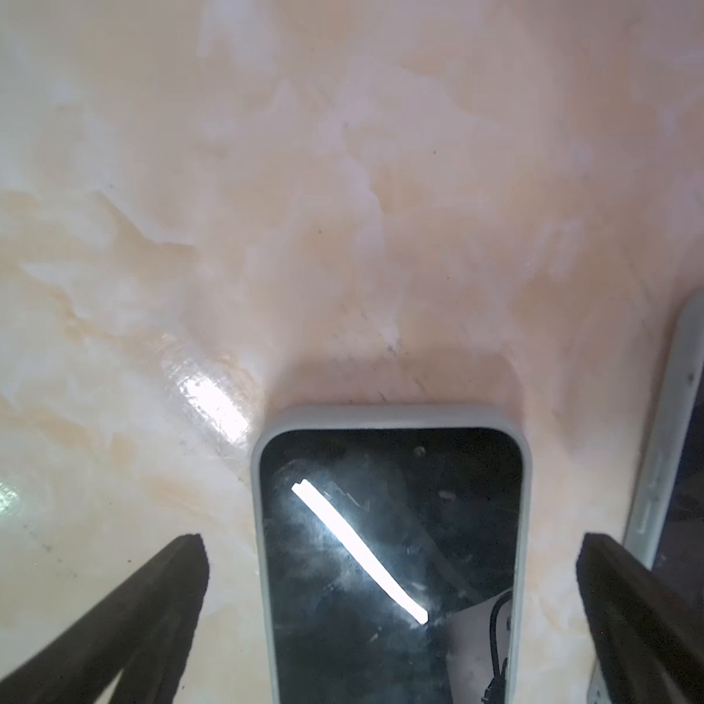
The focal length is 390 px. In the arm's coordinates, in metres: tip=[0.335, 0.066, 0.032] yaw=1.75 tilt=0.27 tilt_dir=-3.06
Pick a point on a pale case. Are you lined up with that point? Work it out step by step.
Pale case: pixel (389, 416)
Spot straight below the gripper: (387, 514)
Offset right in the picture: about 0.001 m
Offset up in the picture: about 0.027 m
Picture right, in the arm's axes = (cos(yaw), sin(yaw)) = (cos(1.75), sin(1.75)) = (-0.178, 0.984)
Picture up, in the arm's axes = (-sin(yaw), cos(yaw)) = (-0.984, -0.178)
Move = offset right * picture right + offset up * picture up = 0.001 * (-0.178, 0.984) + 0.027 * (-0.984, -0.178) = (-0.027, -0.004) m
New position = tip + move = (0.335, 0.066) + (-0.027, -0.004) = (0.308, 0.062) m
Length of the move = sqrt((-0.027)^2 + (-0.004)^2) = 0.027 m
Lined up (within 0.02 m)? 0.027 >= 0.02, so no
